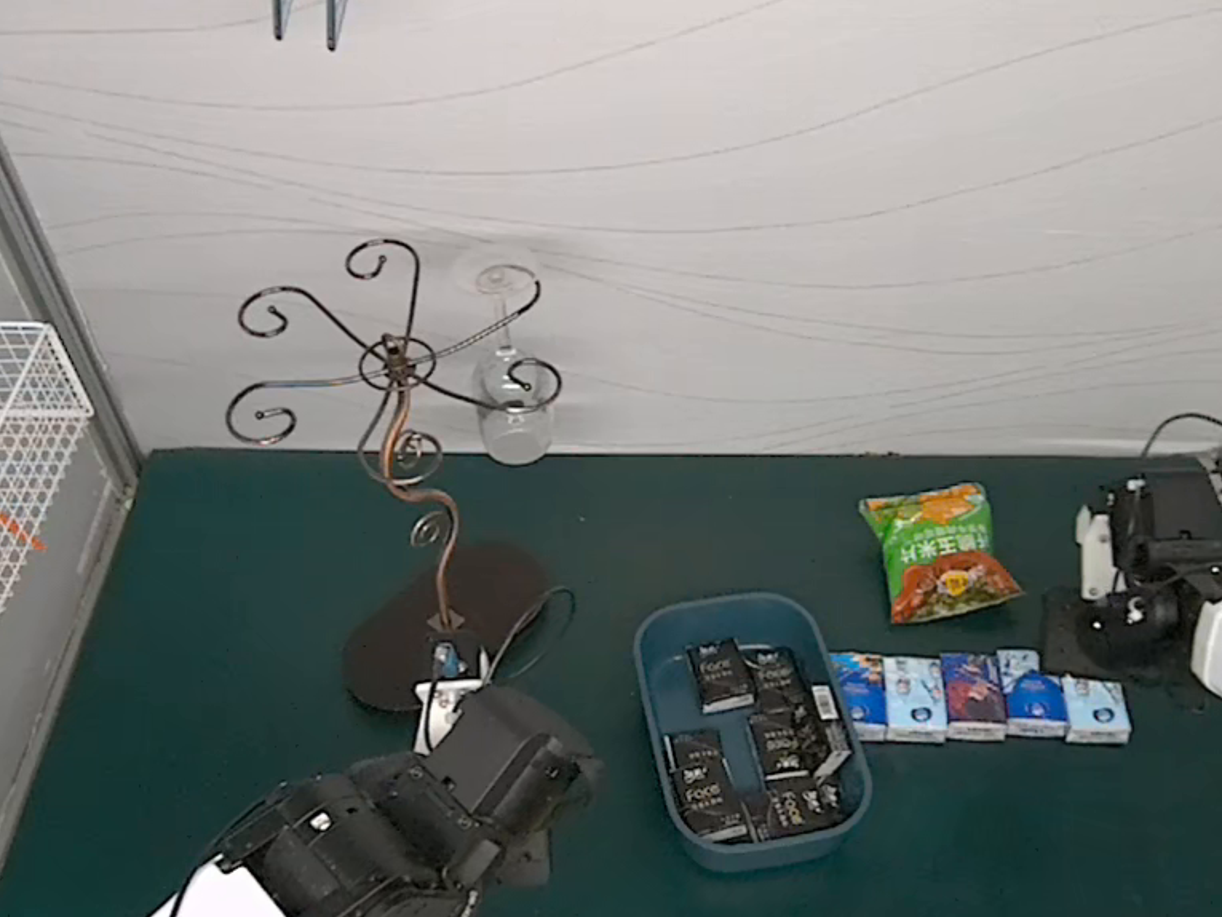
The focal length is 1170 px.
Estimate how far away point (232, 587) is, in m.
1.123
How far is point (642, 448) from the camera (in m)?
1.165
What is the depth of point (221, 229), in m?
1.029
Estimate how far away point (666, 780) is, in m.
0.922
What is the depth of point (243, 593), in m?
1.112
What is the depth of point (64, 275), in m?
1.082
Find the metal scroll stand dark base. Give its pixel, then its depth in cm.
(475, 611), 108.9 cm
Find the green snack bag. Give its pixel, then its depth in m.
(938, 548), 1.103 m
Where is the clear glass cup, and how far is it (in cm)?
(515, 428), 101.4 cm
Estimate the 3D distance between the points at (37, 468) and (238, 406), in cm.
13.4
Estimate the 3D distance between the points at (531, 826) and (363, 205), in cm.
67.3
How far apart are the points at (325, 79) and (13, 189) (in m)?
0.290
